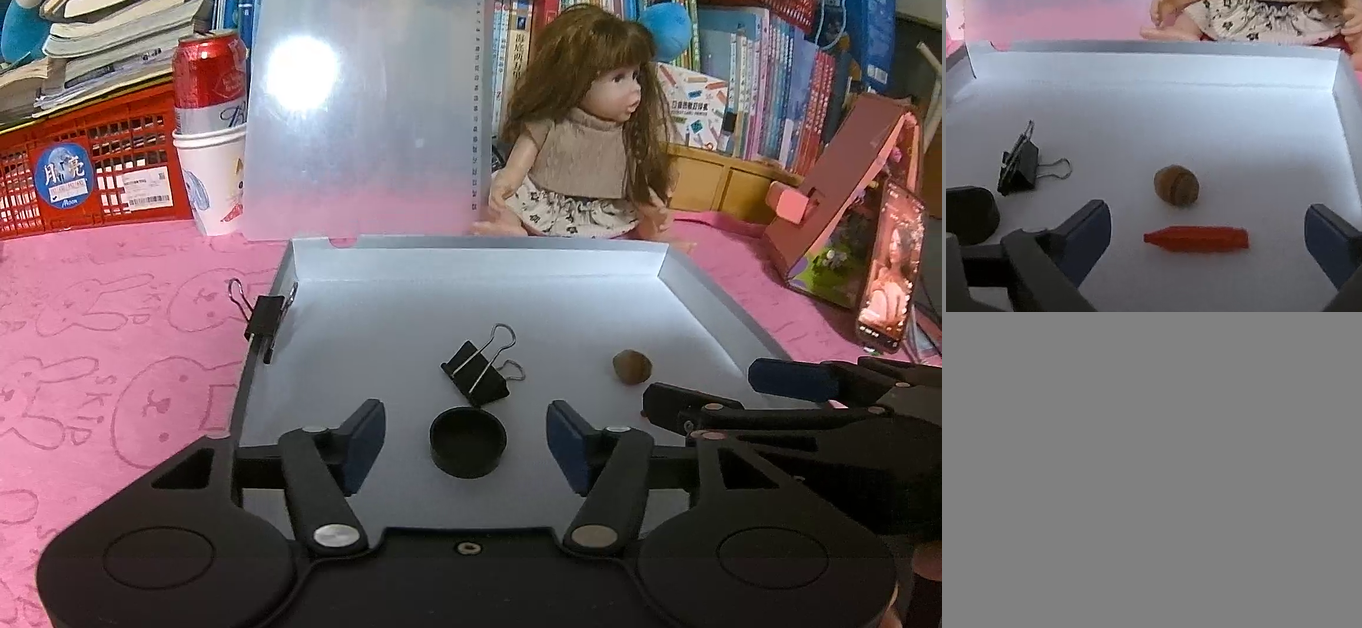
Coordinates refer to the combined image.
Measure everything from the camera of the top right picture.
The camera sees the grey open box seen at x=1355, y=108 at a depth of 23.9 centimeters.
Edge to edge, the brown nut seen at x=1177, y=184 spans 2.2 centimeters.
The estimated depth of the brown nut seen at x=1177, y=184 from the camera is 19.9 centimeters.
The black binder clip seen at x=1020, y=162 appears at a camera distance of 21.1 centimeters.
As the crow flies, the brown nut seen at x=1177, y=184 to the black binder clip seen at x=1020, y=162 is 8.7 centimeters.
